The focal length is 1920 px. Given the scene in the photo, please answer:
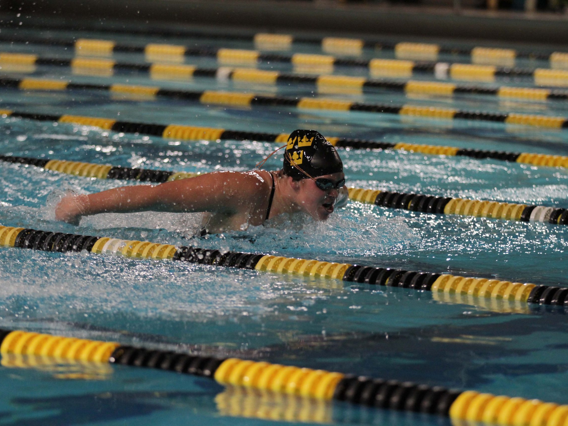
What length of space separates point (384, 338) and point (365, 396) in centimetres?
115

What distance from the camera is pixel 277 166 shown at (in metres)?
12.0

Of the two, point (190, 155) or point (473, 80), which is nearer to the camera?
point (190, 155)

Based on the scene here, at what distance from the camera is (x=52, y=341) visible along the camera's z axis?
5.59 m

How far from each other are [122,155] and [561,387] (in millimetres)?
6968

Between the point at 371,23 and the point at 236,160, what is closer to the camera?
the point at 236,160

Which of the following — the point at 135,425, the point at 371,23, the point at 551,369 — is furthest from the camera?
the point at 371,23

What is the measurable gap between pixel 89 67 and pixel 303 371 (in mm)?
14759

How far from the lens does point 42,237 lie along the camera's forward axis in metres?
7.88

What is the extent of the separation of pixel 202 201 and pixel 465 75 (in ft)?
39.8

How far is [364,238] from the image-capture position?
335 inches

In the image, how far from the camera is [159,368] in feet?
17.5

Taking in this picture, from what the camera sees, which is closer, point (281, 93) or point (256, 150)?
point (256, 150)

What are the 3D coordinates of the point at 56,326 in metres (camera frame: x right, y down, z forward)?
(-0.71, 0.36, 6.01)

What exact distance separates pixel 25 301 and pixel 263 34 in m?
18.3

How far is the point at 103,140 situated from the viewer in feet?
42.1

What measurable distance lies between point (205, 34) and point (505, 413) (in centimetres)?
2080

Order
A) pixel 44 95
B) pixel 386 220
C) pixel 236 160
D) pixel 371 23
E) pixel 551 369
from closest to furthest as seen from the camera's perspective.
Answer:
pixel 551 369 < pixel 386 220 < pixel 236 160 < pixel 44 95 < pixel 371 23

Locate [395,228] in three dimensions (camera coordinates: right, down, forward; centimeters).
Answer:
(51, 7, 888)

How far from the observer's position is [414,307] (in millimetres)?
6673

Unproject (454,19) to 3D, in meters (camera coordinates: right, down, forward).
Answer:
(2.10, -2.38, 23.63)

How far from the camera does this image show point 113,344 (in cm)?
554

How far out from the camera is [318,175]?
7481 mm
